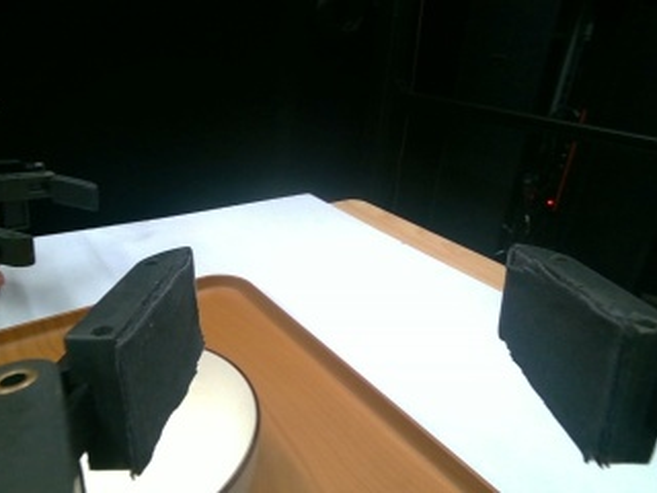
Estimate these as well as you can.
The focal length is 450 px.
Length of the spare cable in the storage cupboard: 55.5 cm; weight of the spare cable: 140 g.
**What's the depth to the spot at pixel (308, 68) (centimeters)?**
135.9 cm

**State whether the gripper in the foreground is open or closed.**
Open, with its fingers apart

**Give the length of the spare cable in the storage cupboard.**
The spare cable is 55.5 cm long.

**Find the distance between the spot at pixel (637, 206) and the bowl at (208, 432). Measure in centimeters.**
175.1 cm

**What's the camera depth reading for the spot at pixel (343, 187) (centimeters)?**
162.6 cm

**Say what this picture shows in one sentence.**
A robot gripper's dark fingers are spread above a white-topped table, with a brown tray and a pale round dish below them.

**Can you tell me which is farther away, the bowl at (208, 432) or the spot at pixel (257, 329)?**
the spot at pixel (257, 329)

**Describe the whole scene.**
Two dark gripper fingers reach into view over a table with a white surface and a wooden edge. A brown tray on the table holds a round, cream-coloured dish with a dark rim, partly hidden by the left finger. The background is mostly black, with a small red light at the right and part of another dark device at the left.

